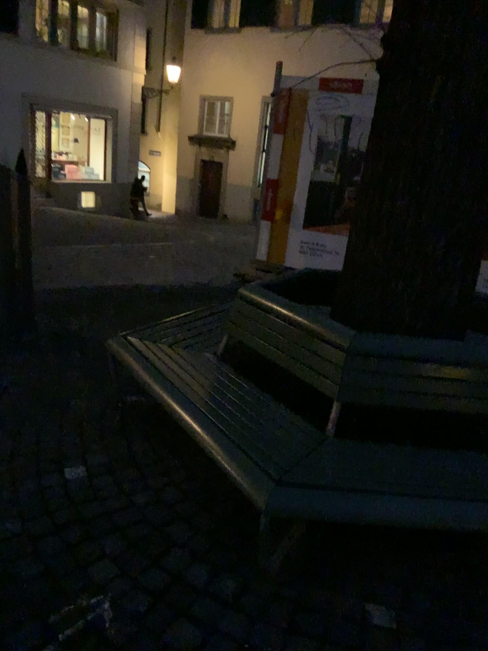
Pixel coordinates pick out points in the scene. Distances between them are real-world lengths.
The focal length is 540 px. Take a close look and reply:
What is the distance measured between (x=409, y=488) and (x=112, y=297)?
3.58m

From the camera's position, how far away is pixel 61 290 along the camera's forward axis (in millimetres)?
4754

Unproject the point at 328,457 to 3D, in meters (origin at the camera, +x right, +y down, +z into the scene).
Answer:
(0.29, 0.47, 1.84)

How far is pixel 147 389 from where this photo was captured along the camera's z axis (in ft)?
7.43

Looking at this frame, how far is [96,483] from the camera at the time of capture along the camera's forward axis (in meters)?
2.15

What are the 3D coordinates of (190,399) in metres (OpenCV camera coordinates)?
(-0.20, 0.31, 2.09)

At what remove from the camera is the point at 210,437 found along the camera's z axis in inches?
73.1

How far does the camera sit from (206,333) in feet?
10.1

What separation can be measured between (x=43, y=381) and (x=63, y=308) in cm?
140

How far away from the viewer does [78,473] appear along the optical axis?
2215 mm

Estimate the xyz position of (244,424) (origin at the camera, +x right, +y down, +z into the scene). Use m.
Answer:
(0.00, 0.39, 1.98)

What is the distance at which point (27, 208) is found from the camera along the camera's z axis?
355cm

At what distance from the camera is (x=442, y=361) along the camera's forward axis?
201cm

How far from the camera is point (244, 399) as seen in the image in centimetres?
221
